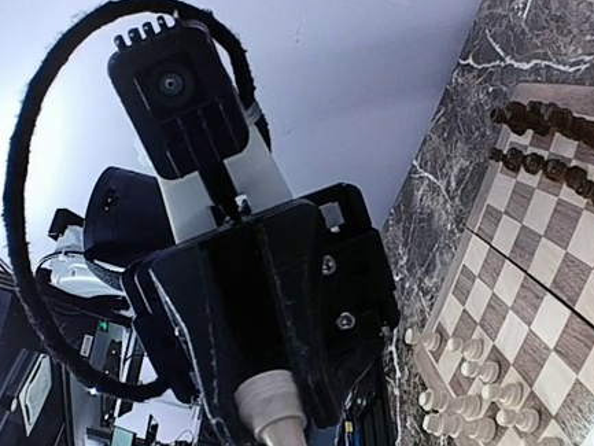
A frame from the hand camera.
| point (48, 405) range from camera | 347 cm |
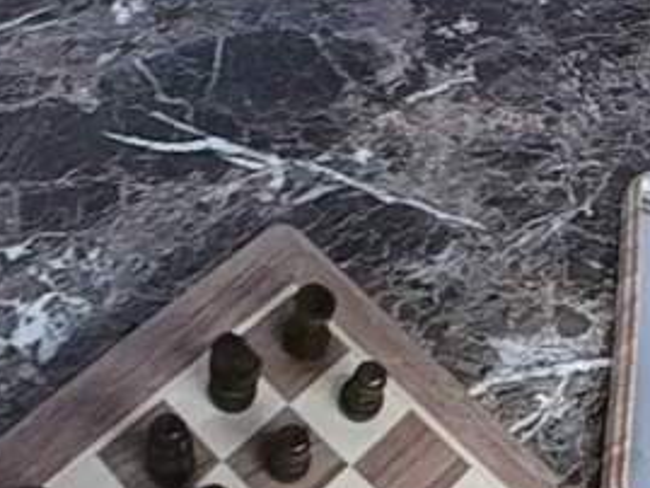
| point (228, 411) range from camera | 27 cm |
